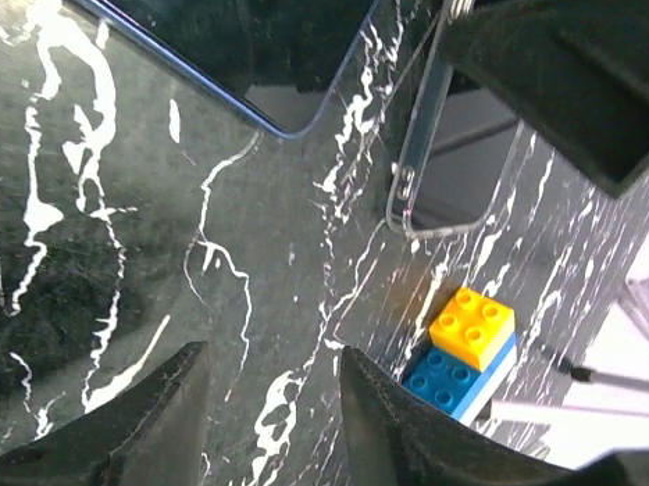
How far in front of the tool tip does the phone at (260, 29) sit along the gripper's pointing direction, ignoring sideways offset (cm)?
5.2 cm.

Is the gripper lined up with the phone at (260, 29) to within 5 cm? Write 1 for yes and 0 for no.
0

